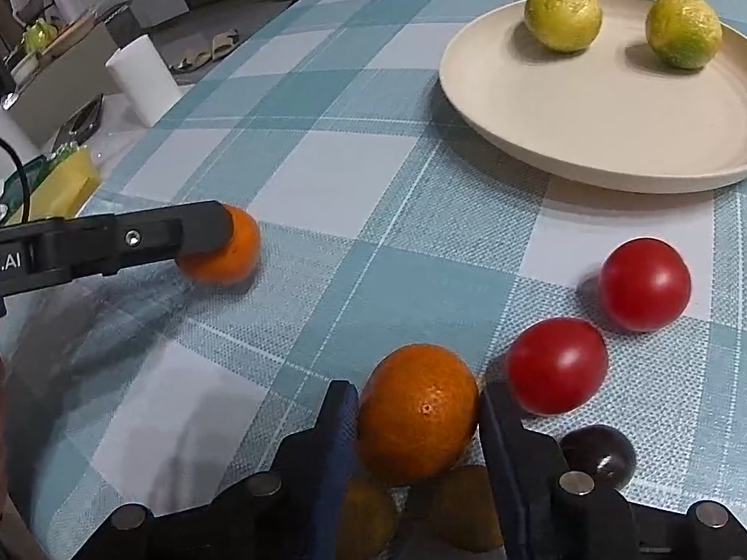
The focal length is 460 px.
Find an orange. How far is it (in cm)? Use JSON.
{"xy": [418, 412], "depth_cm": 11.3}
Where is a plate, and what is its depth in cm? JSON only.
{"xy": [608, 117], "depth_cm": 21.5}
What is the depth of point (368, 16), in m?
0.374
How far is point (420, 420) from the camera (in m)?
0.112
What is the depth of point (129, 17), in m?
1.222
